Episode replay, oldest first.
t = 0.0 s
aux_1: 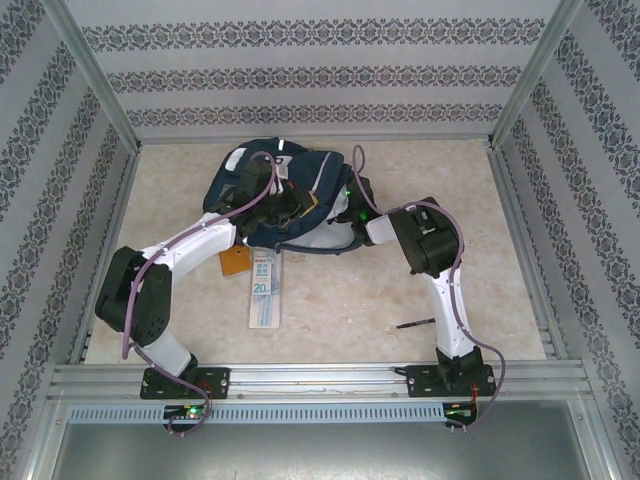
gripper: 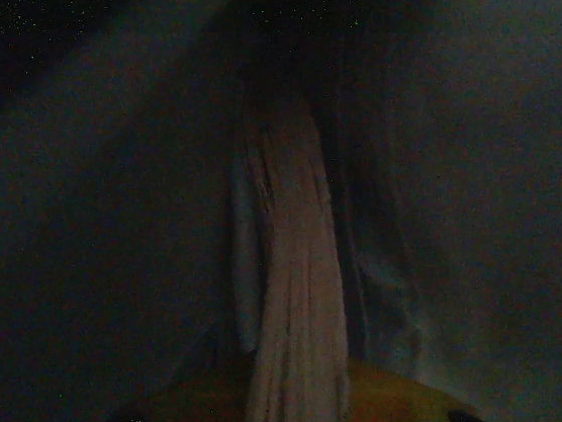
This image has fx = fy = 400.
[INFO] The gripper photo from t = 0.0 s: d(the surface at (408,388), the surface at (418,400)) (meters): 0.004
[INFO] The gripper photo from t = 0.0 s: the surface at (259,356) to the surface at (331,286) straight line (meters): 0.021
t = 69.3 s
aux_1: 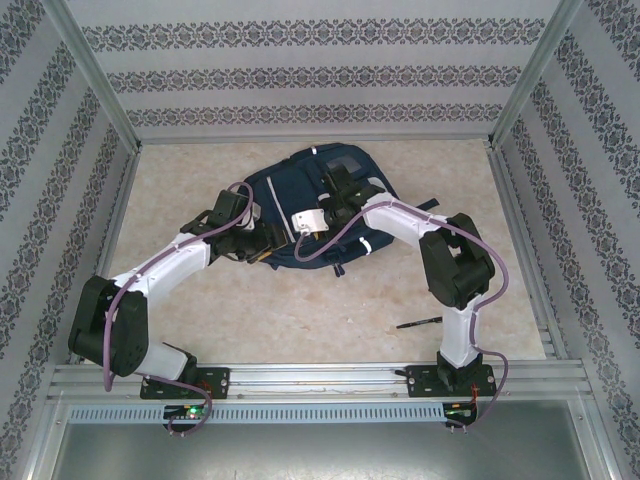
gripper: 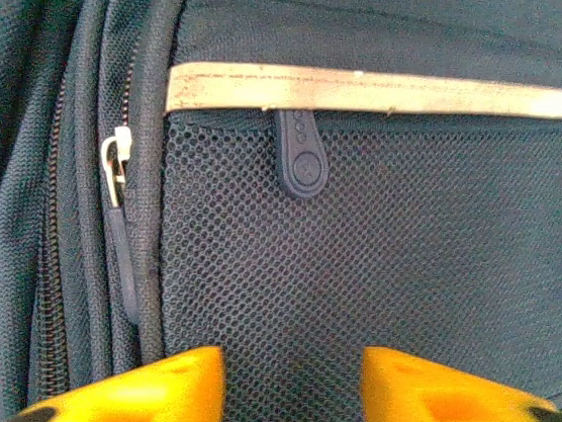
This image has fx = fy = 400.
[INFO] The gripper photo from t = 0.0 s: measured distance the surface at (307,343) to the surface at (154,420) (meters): 0.030
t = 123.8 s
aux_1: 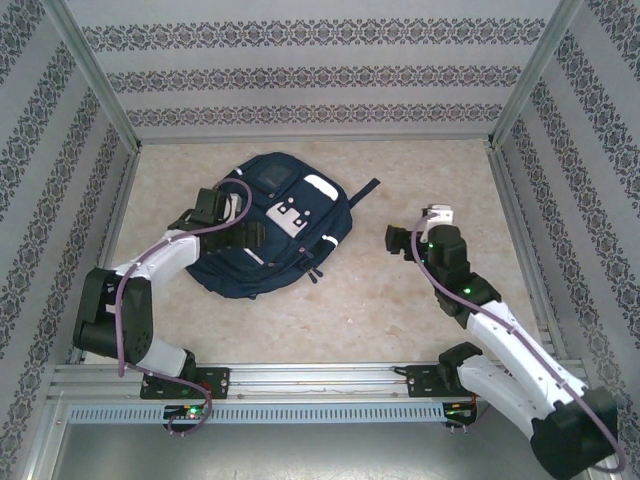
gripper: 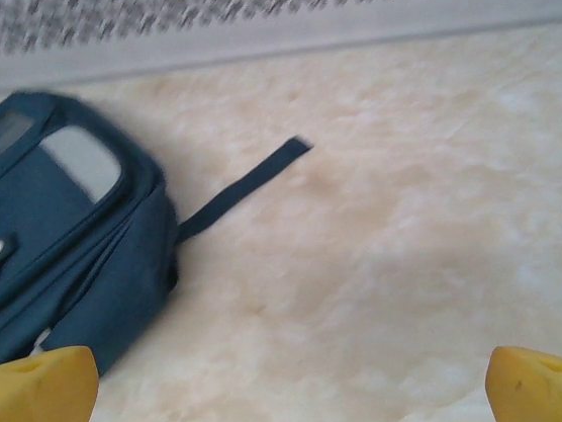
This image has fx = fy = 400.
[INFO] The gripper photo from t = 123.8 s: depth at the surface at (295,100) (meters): 0.451
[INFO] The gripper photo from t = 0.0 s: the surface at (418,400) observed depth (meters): 0.065
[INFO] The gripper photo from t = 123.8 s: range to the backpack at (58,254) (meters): 0.279
